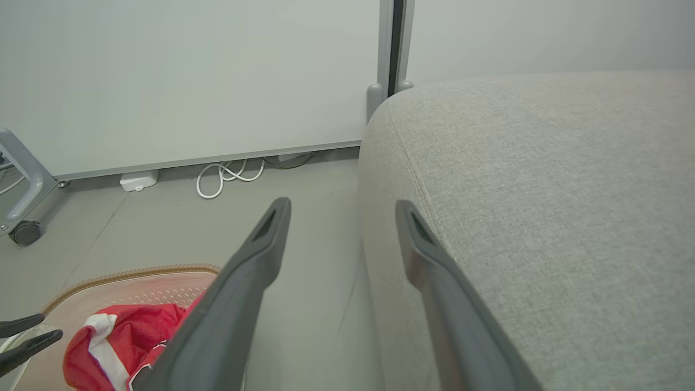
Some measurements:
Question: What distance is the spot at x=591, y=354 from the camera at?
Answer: 12.5cm.

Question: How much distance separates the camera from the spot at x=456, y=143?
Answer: 26.0cm.

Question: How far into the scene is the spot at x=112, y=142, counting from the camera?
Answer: 67.3cm.

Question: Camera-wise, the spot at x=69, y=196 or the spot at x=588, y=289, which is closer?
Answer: The spot at x=588, y=289.

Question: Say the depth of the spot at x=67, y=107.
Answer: 59.7cm.

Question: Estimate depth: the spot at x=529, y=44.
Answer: 63.0cm.

